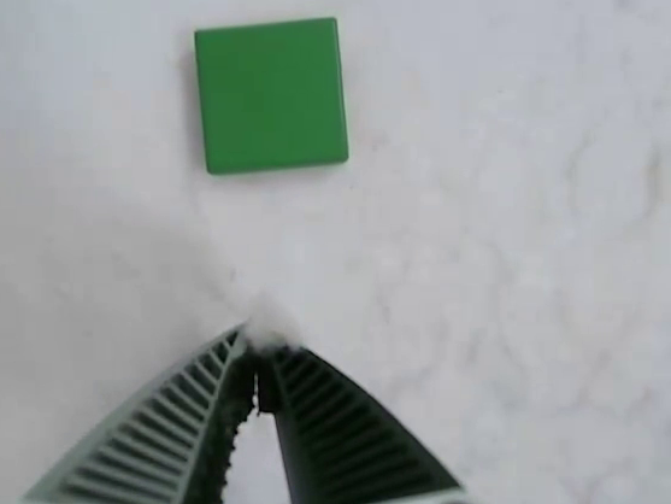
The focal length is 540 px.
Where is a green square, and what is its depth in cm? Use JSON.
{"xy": [270, 97], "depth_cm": 13.2}
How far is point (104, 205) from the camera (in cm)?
14.5
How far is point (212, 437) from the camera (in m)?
0.10
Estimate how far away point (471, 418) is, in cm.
14.1
